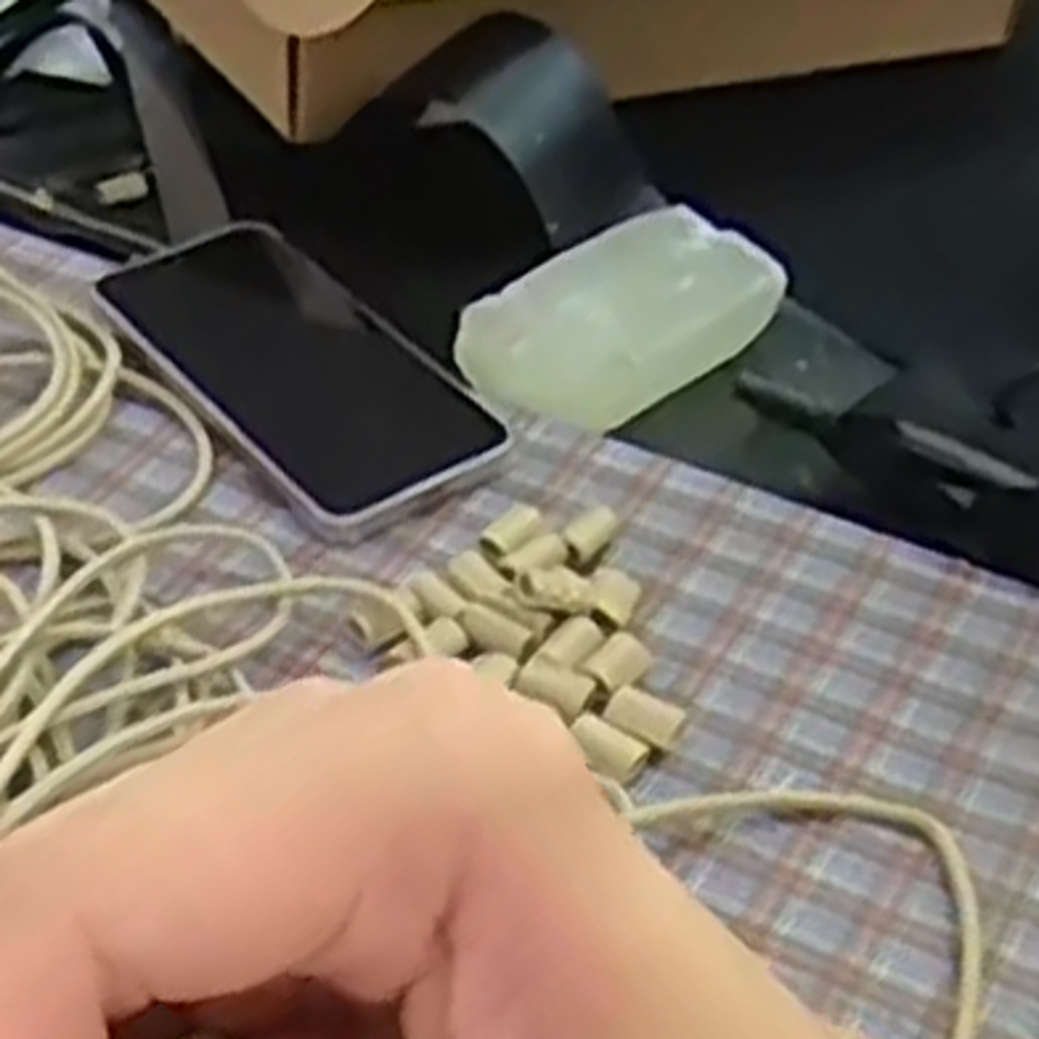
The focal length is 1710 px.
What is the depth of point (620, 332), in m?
0.594
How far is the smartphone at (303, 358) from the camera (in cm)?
55.4
